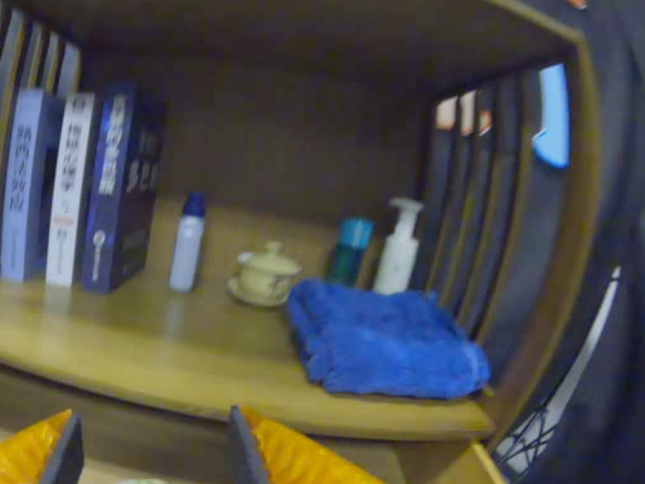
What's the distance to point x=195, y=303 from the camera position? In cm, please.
~46.8 cm
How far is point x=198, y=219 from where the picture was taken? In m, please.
~0.496 m
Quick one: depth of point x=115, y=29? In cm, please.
~41.1 cm
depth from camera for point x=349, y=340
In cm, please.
~33.3 cm
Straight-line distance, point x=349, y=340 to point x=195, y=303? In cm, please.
~22.1 cm
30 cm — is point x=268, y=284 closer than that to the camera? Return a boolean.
False
